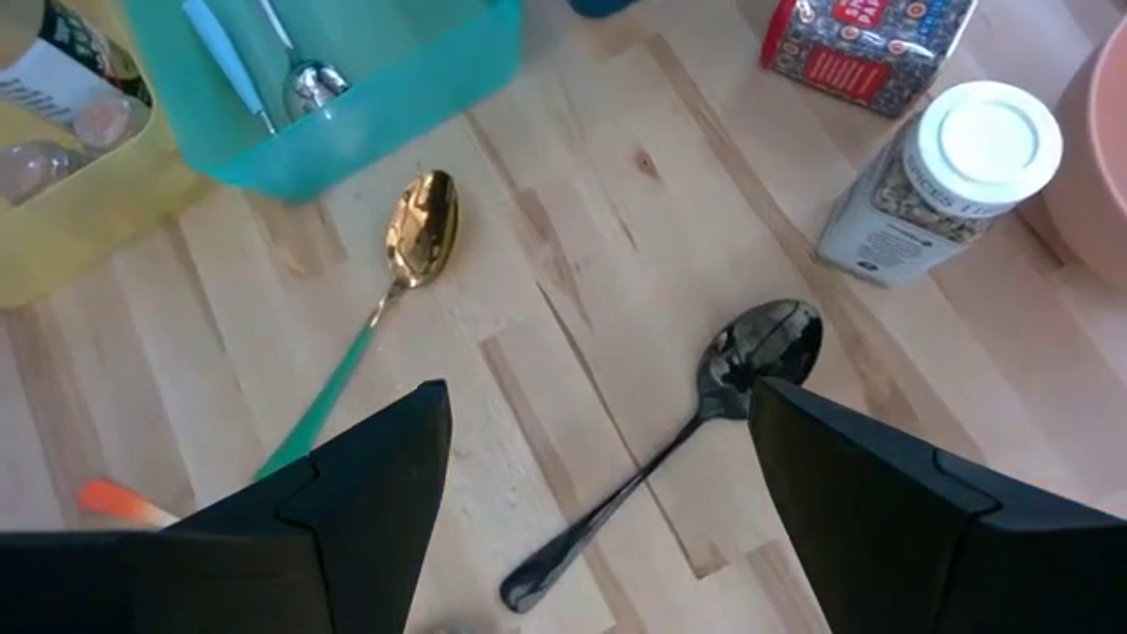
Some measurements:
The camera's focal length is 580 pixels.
Query: In a right-to-left scan of the image, is the jar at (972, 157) met after or before the midpoint?
Result: before
Query: Which side edge, left or right, could the jar reach only after the longer sideways trip?
Result: left
